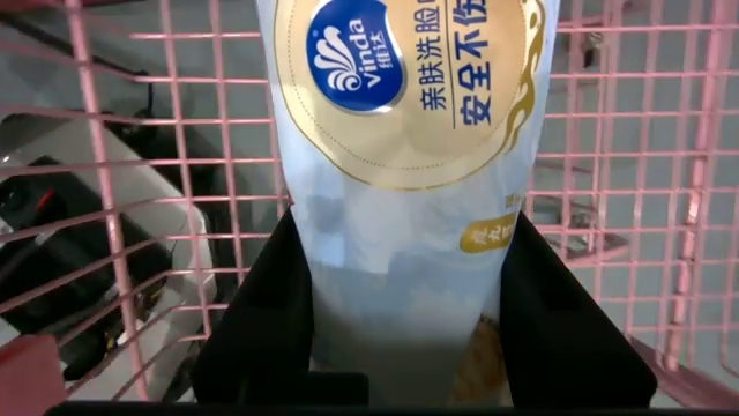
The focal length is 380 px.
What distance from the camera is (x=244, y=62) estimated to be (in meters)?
0.787

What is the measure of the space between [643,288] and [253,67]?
100.5 cm

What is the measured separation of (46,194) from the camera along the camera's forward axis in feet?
2.097

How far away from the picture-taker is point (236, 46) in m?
0.781

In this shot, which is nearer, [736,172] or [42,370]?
[42,370]

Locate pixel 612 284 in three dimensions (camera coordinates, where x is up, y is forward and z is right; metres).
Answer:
(-0.170, 0.867, 0.565)

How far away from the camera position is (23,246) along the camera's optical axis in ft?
2.120

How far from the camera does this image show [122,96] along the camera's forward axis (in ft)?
2.468

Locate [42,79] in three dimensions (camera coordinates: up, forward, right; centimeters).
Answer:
(26.0, 73.7, -63.9)

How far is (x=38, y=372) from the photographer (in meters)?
0.138

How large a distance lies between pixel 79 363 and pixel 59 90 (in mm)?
545

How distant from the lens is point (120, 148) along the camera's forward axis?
59.6 centimetres

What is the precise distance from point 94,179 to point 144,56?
322mm

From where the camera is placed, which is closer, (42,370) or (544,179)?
(42,370)

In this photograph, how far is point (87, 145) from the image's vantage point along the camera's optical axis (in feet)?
1.979

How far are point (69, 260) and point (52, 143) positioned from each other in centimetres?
20.1

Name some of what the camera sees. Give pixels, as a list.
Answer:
- pack [405, 150]
